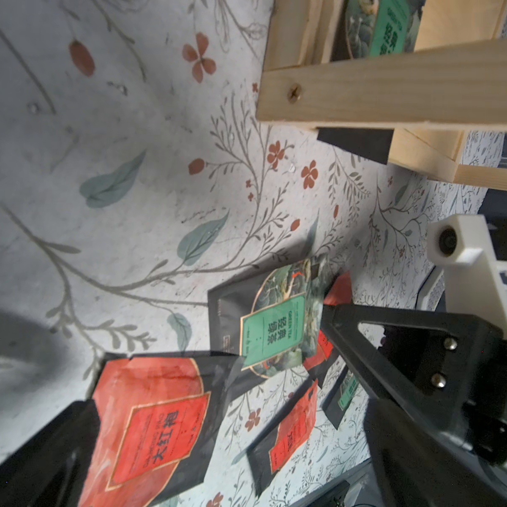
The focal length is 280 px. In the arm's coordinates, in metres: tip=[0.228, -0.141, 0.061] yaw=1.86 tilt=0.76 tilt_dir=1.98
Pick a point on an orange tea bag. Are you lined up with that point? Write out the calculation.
Orange tea bag: at (156, 430)
Going straight down, the gripper lands at: (155, 342)
Error right in the picture ~ -0.005 m
Error up in the picture ~ -0.048 m
Picture right, in the arm's axes = (cos(yaw), sin(yaw)) = (cos(1.86), sin(1.86)) = (-0.285, 0.958)
Picture up, in the arm's axes = (-sin(yaw), cos(yaw)) = (-0.958, -0.285)
Move = error right * picture right + error up * picture up = -0.005 * (-0.285, 0.958) + (-0.048) * (-0.958, -0.285) = (0.047, 0.009) m
Target = tip + move = (0.228, -0.141) + (0.047, 0.009) = (0.275, -0.132) m
Length of the move = sqrt(0.047**2 + 0.009**2) = 0.048 m
Lined up (within 0.02 m)? 0.048 >= 0.02, so no
